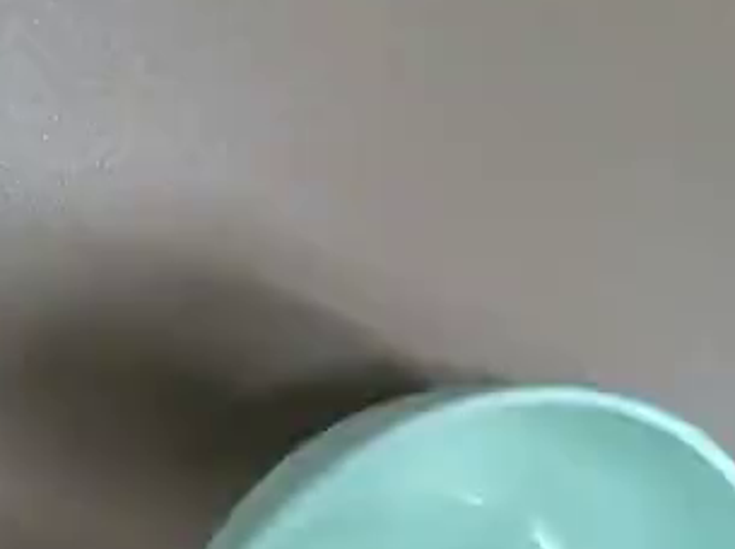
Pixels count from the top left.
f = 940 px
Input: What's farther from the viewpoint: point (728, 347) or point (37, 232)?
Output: point (728, 347)
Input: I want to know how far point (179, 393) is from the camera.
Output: approx. 7.6 in
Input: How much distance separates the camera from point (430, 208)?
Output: approx. 8.1 in
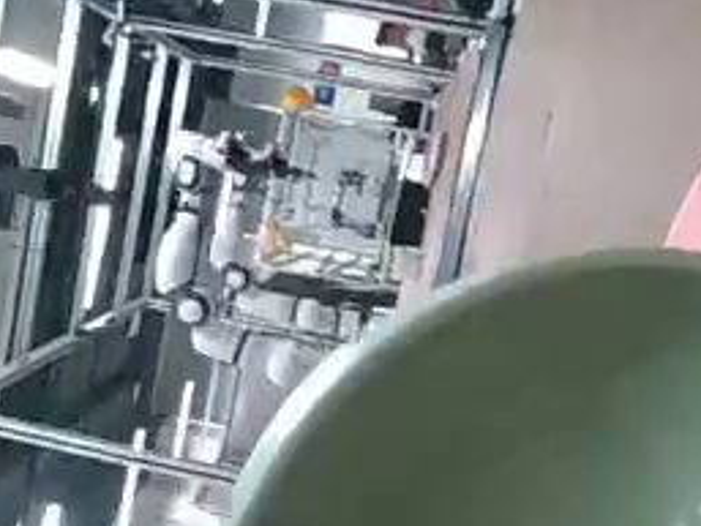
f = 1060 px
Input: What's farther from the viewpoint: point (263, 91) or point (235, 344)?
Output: point (263, 91)
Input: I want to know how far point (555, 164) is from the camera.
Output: approx. 41.3 in
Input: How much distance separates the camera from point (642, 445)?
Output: approx. 7.0 in
